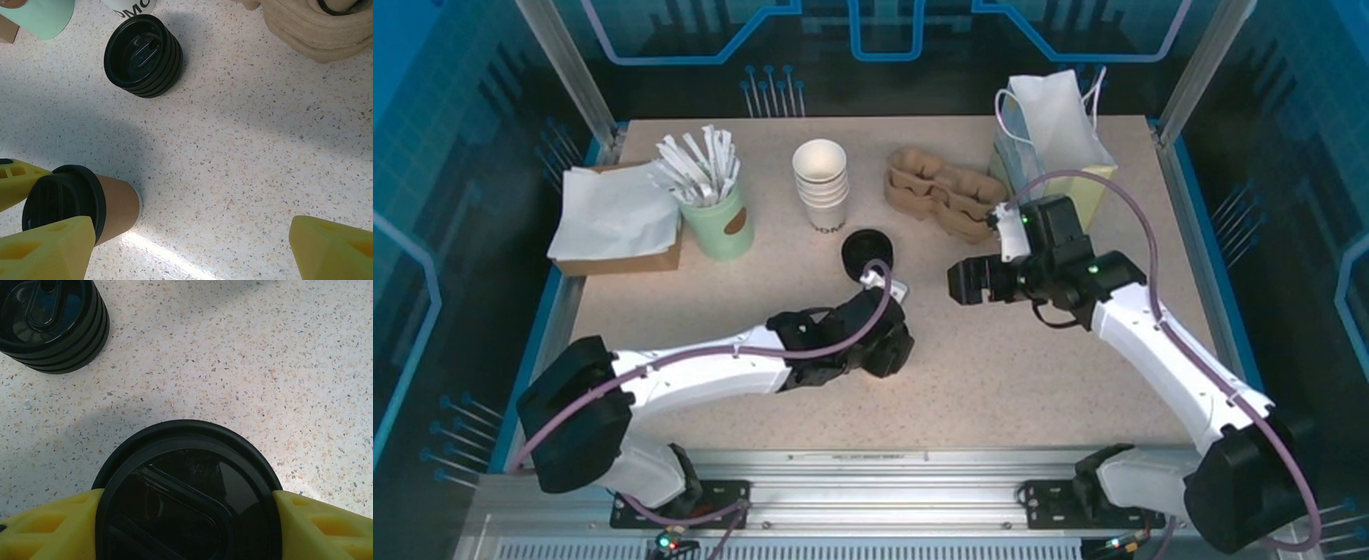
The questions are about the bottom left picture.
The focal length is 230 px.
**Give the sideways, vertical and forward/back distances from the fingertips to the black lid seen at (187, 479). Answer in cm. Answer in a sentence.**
Reaching the black lid seen at (187, 479) means the fingers travel 0.1cm to the left, 1.4cm up and 0.2cm back.

